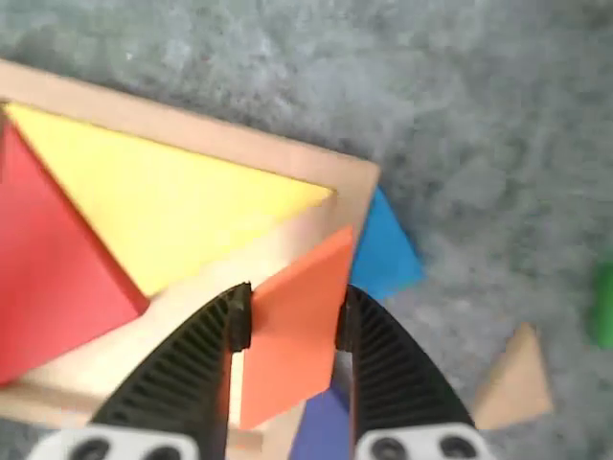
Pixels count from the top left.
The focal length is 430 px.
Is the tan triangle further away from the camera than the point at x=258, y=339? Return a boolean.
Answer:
True
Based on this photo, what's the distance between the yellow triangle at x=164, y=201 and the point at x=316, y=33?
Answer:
0.067 metres
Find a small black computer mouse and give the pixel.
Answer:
Not in view
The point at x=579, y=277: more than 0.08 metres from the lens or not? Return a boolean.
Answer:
True
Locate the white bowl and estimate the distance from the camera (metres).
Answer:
Not visible
